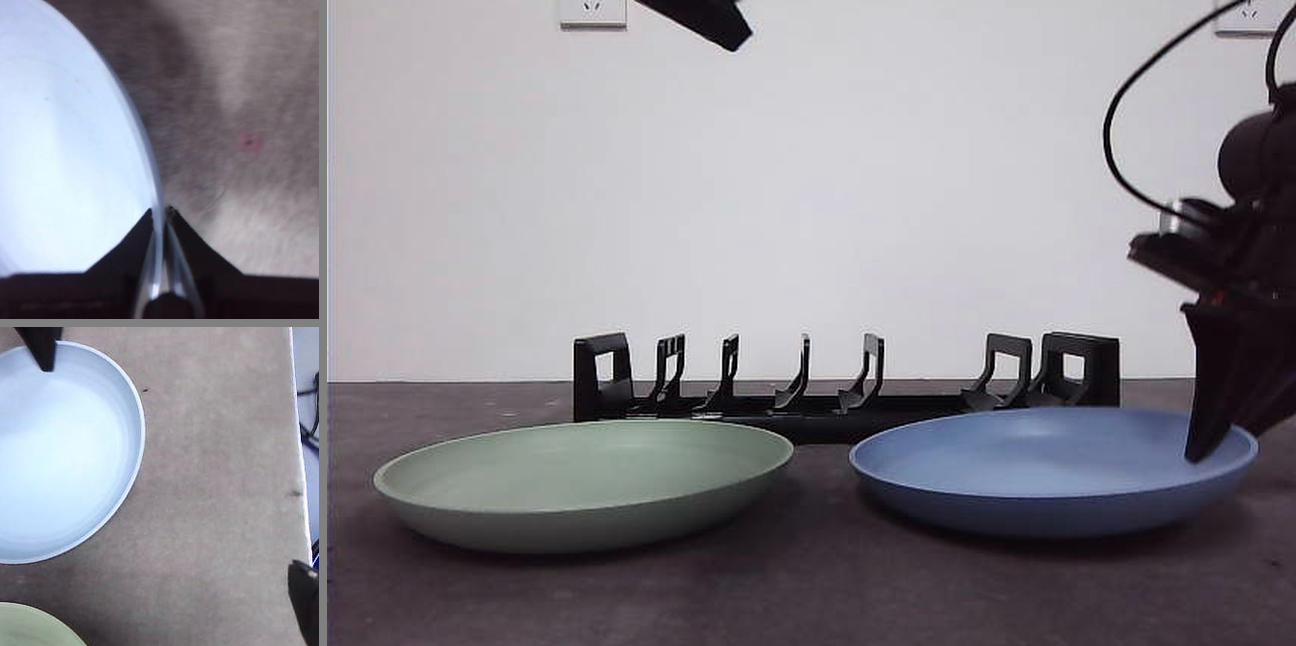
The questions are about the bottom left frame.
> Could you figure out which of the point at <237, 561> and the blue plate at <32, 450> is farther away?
The blue plate at <32, 450>
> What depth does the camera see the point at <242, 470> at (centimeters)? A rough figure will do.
34 centimeters
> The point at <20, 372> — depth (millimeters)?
418 millimeters
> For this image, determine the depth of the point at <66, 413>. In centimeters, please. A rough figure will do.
40 centimeters
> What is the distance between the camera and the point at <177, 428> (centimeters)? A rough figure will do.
37 centimeters
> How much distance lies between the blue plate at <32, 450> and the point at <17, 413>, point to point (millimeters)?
45 millimeters
